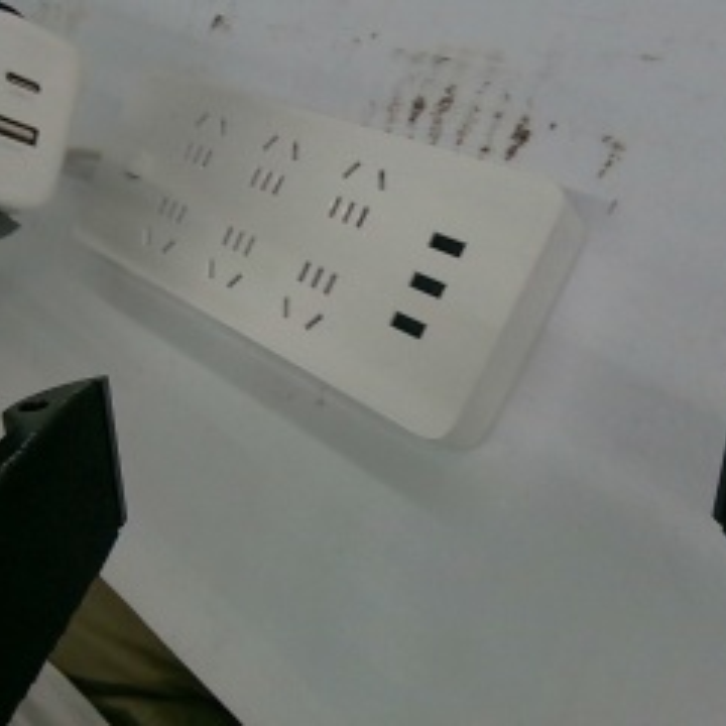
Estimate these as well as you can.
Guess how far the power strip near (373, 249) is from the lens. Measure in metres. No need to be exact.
0.22 m or so.

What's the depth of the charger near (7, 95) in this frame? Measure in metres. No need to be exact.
Approximately 0.16 m.

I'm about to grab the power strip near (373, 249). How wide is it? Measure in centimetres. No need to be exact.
Close to 8 cm.

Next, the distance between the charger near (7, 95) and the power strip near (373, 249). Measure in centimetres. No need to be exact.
Around 11 cm.

